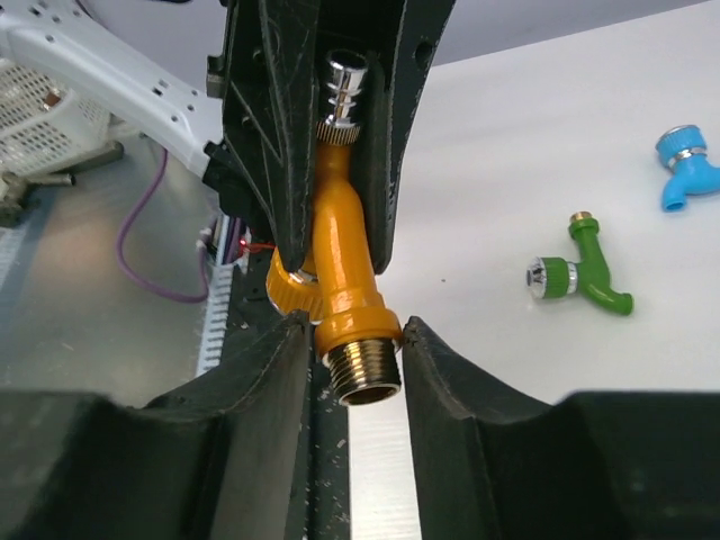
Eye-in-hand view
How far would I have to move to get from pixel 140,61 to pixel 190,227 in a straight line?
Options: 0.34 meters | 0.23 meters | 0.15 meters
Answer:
0.23 meters
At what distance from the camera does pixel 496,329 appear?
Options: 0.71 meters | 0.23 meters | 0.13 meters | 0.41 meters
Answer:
0.41 meters
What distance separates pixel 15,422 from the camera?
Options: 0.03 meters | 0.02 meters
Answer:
0.03 meters
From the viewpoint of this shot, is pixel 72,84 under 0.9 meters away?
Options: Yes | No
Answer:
Yes
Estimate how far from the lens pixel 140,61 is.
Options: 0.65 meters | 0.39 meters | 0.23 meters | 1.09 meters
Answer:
0.39 meters
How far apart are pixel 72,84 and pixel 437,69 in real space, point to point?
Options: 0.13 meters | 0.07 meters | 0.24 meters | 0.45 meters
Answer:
0.45 meters
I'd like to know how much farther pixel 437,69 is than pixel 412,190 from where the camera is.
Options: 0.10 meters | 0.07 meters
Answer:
0.10 meters
